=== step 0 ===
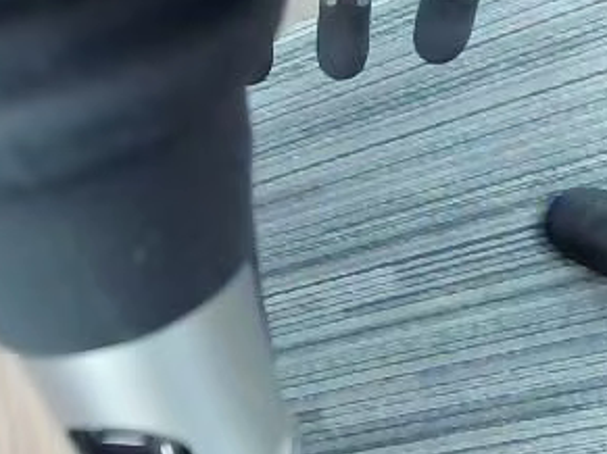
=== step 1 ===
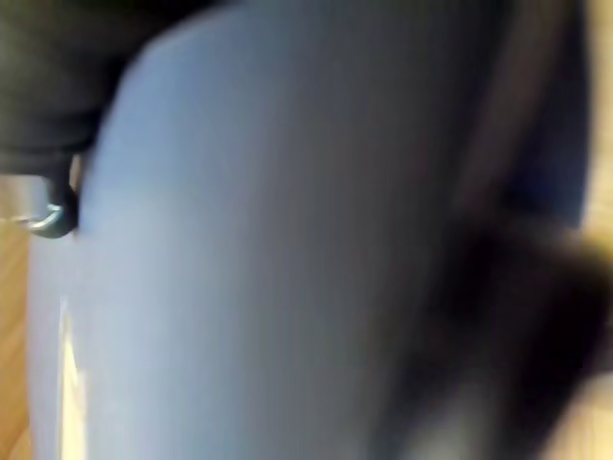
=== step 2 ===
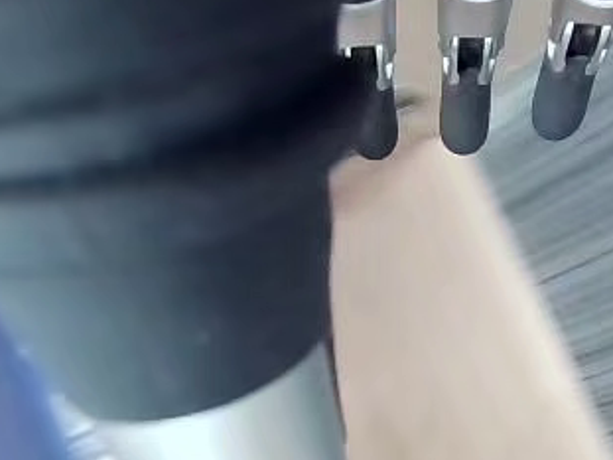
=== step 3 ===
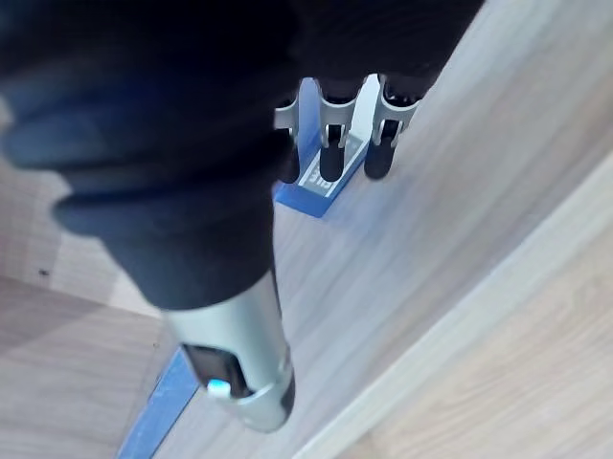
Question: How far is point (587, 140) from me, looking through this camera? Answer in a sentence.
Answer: Along the camera's viewing axis, point (587, 140) is 7.3 cm out.

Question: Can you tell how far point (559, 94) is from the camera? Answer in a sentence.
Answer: The camera sees point (559, 94) at a depth of 8.2 cm.

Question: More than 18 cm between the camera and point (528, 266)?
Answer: No.

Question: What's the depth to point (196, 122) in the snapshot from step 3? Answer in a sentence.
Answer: Looking through the camera, point (196, 122) in the snapshot from step 3 is about 4.6 cm away.

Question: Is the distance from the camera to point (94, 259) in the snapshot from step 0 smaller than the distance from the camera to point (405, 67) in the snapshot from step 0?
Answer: Yes.

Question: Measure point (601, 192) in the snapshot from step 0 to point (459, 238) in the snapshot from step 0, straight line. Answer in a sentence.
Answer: A straight line from point (601, 192) in the snapshot from step 0 to point (459, 238) in the snapshot from step 0 would be 12.2 cm long.

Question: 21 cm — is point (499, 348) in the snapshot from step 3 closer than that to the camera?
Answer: Yes.

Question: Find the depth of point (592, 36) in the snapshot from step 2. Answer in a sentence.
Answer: Point (592, 36) in the snapshot from step 2 sits 13.3 cm from the camera.

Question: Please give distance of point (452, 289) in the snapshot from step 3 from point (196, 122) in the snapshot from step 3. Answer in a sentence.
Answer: Point (452, 289) in the snapshot from step 3 and point (196, 122) in the snapshot from step 3 sit about 8.9 cm from each other.

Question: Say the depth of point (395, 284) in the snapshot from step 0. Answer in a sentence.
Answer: Measured from the camera, point (395, 284) in the snapshot from step 0 is 60.2 cm away.

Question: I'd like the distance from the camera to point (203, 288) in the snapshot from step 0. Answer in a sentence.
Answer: The image puts point (203, 288) in the snapshot from step 0 at a depth of 6.7 cm.

